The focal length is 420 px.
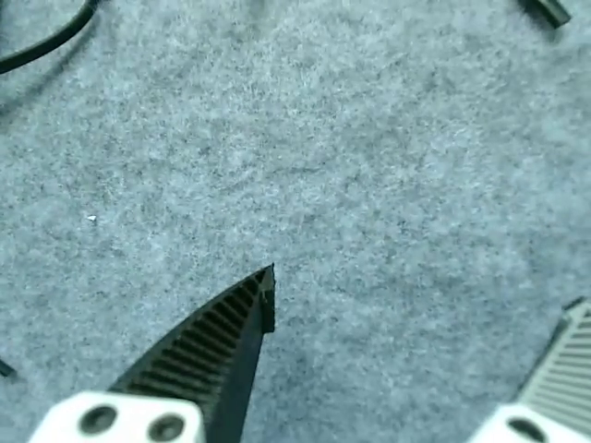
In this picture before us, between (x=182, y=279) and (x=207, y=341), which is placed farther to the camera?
(x=182, y=279)

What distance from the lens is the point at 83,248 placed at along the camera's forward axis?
15.0cm

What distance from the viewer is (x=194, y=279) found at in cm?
14.1

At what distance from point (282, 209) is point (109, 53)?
3.32 inches

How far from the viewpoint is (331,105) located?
131 millimetres

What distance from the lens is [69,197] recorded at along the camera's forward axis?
5.97 inches

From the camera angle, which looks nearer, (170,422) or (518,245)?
(170,422)

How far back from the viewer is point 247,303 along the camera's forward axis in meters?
0.11

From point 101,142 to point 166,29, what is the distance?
0.05m

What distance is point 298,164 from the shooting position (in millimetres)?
133

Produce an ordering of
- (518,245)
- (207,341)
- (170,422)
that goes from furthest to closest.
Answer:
1. (518,245)
2. (207,341)
3. (170,422)

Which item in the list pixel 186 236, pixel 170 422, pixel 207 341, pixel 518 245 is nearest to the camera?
pixel 170 422

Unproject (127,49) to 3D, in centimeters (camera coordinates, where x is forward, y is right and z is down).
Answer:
(14.7, -5.9, -6.1)

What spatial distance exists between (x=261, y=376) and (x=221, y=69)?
0.10m

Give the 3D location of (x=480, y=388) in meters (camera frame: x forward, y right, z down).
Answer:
(0.122, 0.054, 0.048)

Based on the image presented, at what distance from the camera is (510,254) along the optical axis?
0.12 meters

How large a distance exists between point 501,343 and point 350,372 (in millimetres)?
45

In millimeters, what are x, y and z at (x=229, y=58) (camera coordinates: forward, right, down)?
(138, -22, -54)

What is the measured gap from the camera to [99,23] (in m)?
0.15

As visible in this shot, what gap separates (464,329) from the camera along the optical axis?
122mm

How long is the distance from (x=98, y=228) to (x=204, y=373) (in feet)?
0.28

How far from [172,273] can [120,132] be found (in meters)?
0.05
